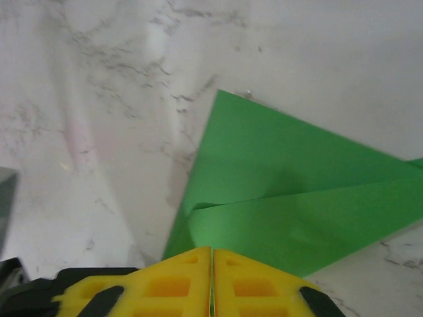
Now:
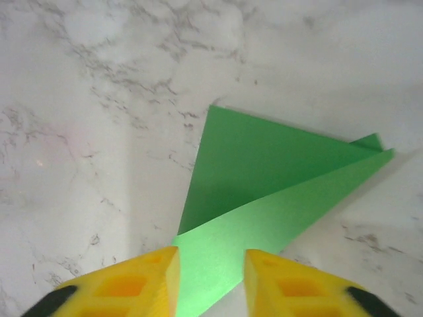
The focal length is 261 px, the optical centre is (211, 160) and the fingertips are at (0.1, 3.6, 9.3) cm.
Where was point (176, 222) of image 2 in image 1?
[168, 228]
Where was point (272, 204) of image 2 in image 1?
[274, 209]
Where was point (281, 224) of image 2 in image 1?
[289, 239]
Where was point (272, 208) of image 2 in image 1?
[275, 216]
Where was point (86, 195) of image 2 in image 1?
[82, 195]
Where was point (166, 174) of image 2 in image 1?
[158, 170]
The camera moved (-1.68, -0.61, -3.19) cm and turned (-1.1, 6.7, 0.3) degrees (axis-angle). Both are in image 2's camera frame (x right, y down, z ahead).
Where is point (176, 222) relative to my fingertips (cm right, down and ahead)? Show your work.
In image 1: (168, 228)
Lens distortion: small
With the camera's turn undone = (168, 228) rotated by (1.1, -6.7, -0.3) degrees = (137, 225)
Shift in x = 137 − 176 = -39 px
Pixels from centre = 137 − 211 = -74 px
Depth = (focal length × move right − pixels from centre × move ahead) / shift = (261 × (-1.68) − (-74) × (-3.19)) / (-39) = (-438.48 − 236.06) / (-39) = -674.54 / (-39) = 17.3 cm
Right of the camera = (x − centre x) × depth / focal length = (176 − 211) × 17.3 / 261 = -2.3 cm
Down from the camera = (y − centre y) × depth / focal length = (222 − 160) × 17.3 / 261 = 4.1 cm
Offset = (right, down, depth) − fingertips = (-2.3, 4.1, 17.3) − (0.1, 3.6, 9.3) = (-2.4, 0.5, 8.0) cm
Between the fingers? no
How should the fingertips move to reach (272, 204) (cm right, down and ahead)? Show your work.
In image 1: (274, 209)
Lens distortion: small
With the camera's turn undone = (274, 209) rotated by (1.1, -6.7, -0.3) degrees = (243, 203)
Shift in x = 243 − 272 = -29 px
Pixels from centre = 243 − 211 = 32 px
Depth = (focal length × move right − pixels from centre × move ahead) / shift = (261 × (-1.68) − 32 × (-3.19)) / (-29) = (-438.48 − (-102.08)) / (-29) = -336.4 / (-29) = 11.6 cm
Right of the camera = (x − centre x) × depth / focal length = (272 − 211) × 11.6 / 261 = 2.7 cm
Down from the camera = (y − centre y) × depth / focal length = (204 − 160) × 11.6 / 261 = 2.0 cm
Offset = (right, down, depth) − fingertips = (2.7, 2.0, 11.6) − (0.1, 3.6, 9.3) = (2.6, -1.6, 2.3) cm
Between the fingers? no
